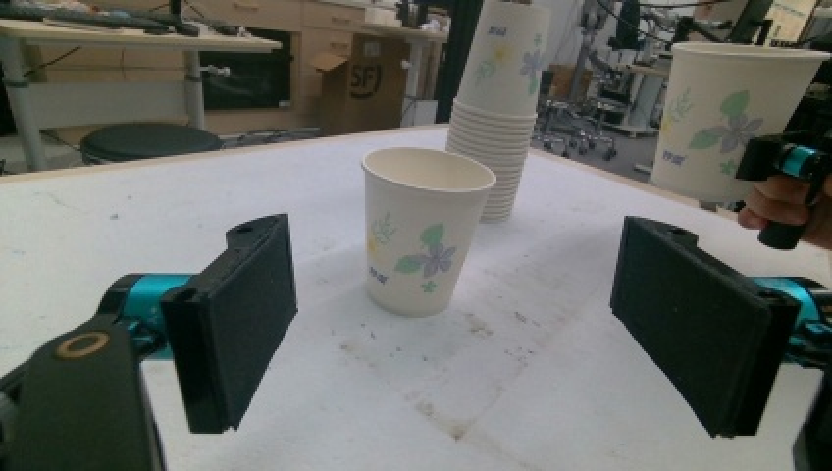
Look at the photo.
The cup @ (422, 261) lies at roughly 22.4 cm from the camera.
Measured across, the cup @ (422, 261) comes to 5.6 cm.
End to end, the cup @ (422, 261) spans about 10.0 cm.
